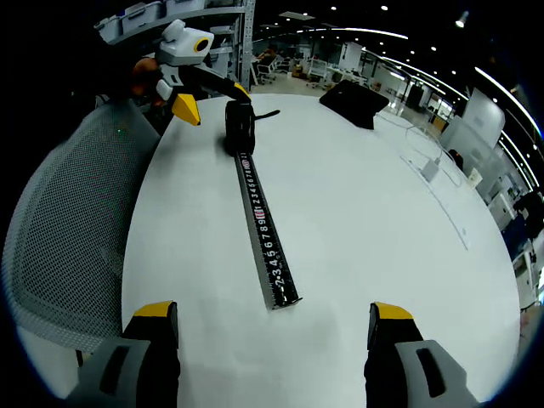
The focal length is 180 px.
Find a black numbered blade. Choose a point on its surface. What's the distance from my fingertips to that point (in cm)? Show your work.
Where the fingertips would meet: at (279, 297), depth ≈ 12.5 cm
Black numbered blade: at (270, 261), depth ≈ 16.9 cm
Ahead = object depth − fingertip depth = 16.9 − 12.5 = 4.4 cm
Right of the fingertips ≈ -0.7 cm
Down from the fingertips ≈ -1.8 cm
Straight-line distance = √(ahead² + right² + down²) = √(4.4² + (-0.7)² + (-1.8)²) = 4.8 cm
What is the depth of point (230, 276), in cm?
16.6
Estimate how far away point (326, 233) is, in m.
0.21
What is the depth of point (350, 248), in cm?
19.5
